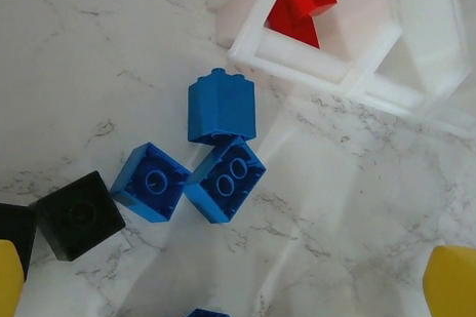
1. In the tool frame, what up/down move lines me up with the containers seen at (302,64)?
down 2.3 cm
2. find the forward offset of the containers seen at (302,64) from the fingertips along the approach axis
21.1 cm
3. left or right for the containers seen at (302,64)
right
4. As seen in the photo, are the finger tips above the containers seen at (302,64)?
no
